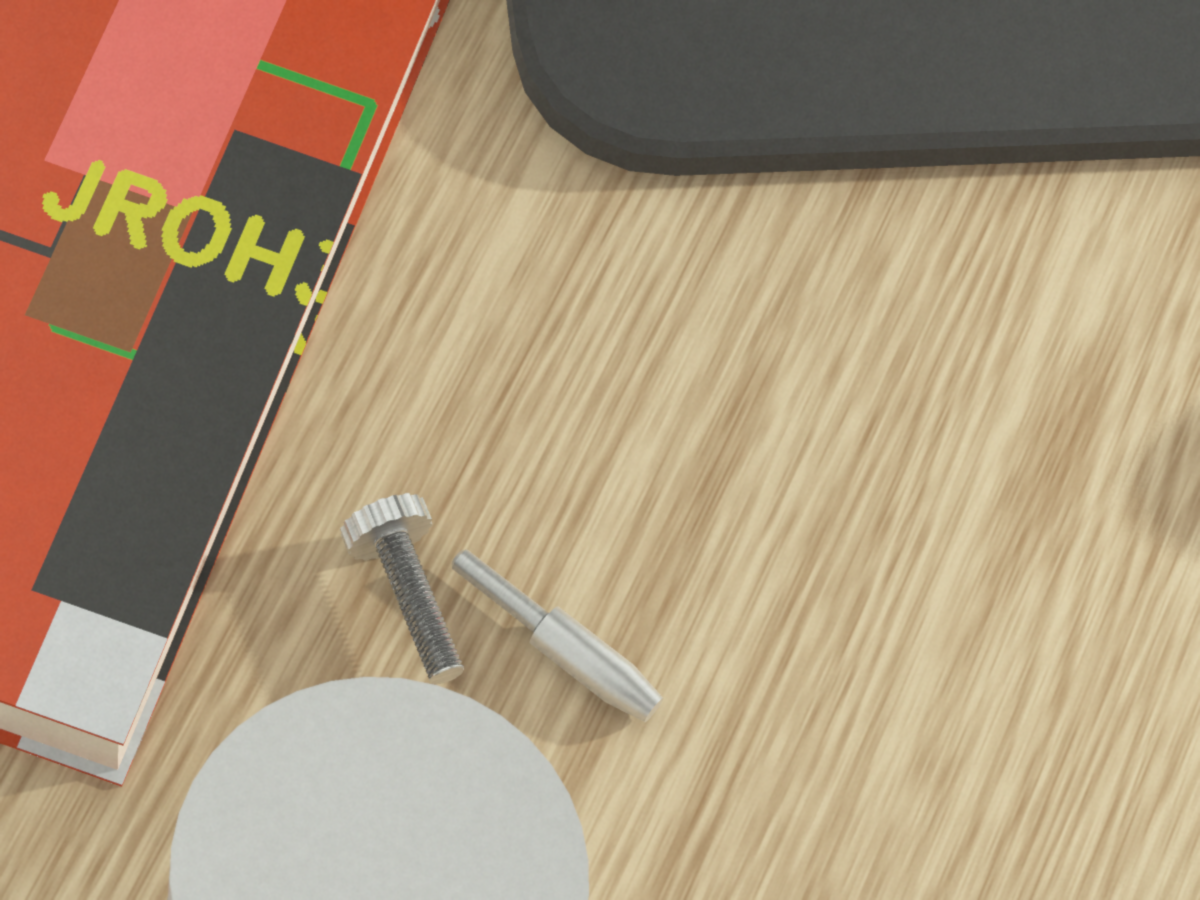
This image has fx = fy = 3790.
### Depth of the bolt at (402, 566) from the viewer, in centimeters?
~60.2 centimetres

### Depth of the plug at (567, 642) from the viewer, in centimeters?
~60.2 centimetres

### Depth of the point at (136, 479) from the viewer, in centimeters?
~59.3 centimetres

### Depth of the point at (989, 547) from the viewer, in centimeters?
~62.7 centimetres

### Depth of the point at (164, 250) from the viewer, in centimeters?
~61.1 centimetres

